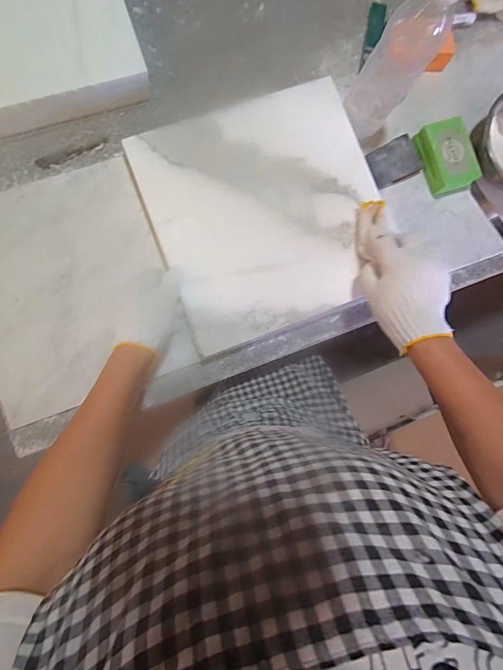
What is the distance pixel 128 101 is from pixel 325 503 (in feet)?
1.724

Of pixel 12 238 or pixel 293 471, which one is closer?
pixel 293 471

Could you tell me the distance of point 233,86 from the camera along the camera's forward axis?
51.4 centimetres

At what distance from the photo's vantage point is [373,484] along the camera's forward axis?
0.201 meters

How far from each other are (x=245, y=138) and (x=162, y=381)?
341 millimetres

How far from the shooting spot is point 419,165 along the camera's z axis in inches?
20.25

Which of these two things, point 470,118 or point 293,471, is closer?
point 293,471

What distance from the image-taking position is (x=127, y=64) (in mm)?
431

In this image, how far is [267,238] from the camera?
46.2 centimetres

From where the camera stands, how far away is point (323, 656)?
139mm

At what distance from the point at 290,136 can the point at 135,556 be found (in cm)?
48.7

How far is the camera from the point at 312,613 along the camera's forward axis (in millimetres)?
152

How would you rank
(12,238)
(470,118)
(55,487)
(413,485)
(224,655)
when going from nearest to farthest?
(224,655) → (413,485) → (55,487) → (12,238) → (470,118)

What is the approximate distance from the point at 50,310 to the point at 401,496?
0.438 metres

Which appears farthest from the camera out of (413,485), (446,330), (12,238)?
(12,238)

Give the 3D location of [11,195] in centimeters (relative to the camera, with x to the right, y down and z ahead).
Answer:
(-32.4, -18.6, 44.3)

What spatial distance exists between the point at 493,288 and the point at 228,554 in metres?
1.431

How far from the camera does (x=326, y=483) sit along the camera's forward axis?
20.3cm

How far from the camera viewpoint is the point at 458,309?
4.329 feet

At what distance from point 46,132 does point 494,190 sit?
65.4 cm

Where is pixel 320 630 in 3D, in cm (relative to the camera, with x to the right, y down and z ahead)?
(2.8, 12.3, 14.7)

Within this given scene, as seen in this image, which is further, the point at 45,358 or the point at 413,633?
the point at 45,358

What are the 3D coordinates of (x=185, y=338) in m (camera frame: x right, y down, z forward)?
(-0.089, 0.006, 0.454)
